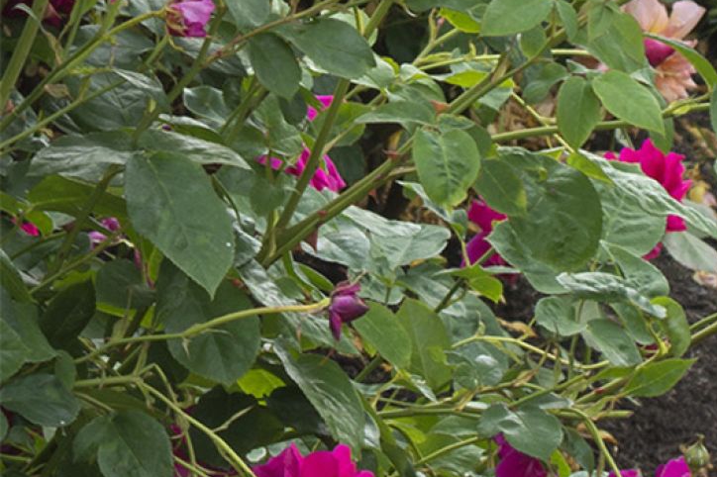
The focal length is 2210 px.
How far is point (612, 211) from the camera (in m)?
1.105
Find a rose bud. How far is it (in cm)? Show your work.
Position in the image: (345, 307)
Edge pixels: (334, 336), (354, 283)
Apparent size = √((354 - 334)² + (336 - 283)²) = 57 px
Real size ≈ 2.4 cm
Distance from the camera = focal length × real size / apparent size = 2210 × 2.4 / 57 = 93.1 cm
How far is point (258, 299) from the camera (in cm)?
98.2
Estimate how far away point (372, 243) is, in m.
1.137
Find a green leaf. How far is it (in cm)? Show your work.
Position in the image: (180, 215)
Edge pixels: (137, 153), (223, 277)
Apparent size = √((223 - 137)² + (277 - 153)²) = 151 px
Real size ≈ 6.2 cm
Distance from the camera = focal length × real size / apparent size = 2210 × 6.2 / 151 = 90.7 cm
